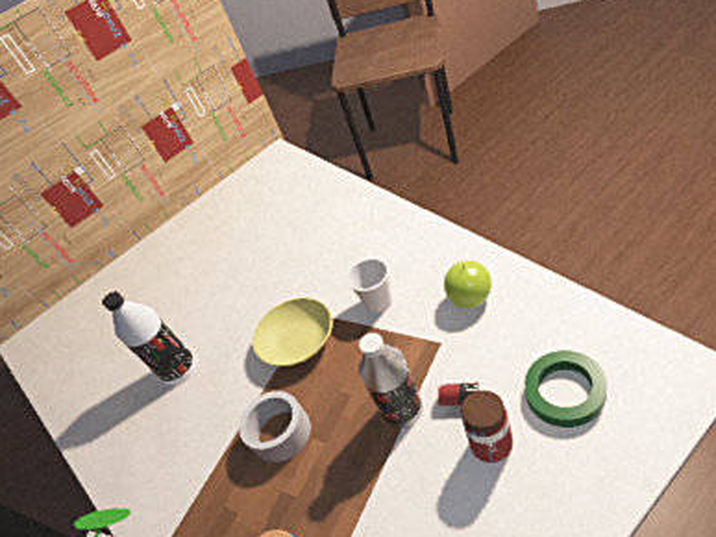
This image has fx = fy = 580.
Which is farther away in this picture, the surface at <180, 347> or the surface at <520, 245>?
Answer:
surface at <520, 245>
Camera distance of the cup near <367, 278> in centimeters?
Answer:
104.1
Determine the distance from the surface at <246, 380> to the cup near <367, 278>. (Unit: centimeters)
Answer:
27.2
Quick one: depth of the surface at <509, 436> in centimeters?
Answer:
75.3
Which would the camera see as farther away: the surface at <304, 289> or the surface at <134, 324>?
Answer:
surface at <304, 289>
What's the as-the-crow-flies distance from the surface at <304, 289> to the surface at <520, 245> in centimeters?
Answer:
121.0
Guess how far the surface at <246, 380> is from the lens. (Unit: centimeters)
Answer:
101.4
Give me the direct distance from the surface at <302, 430> to the surface at <134, 324>. (Unit: centimeters)
Answer:
31.8
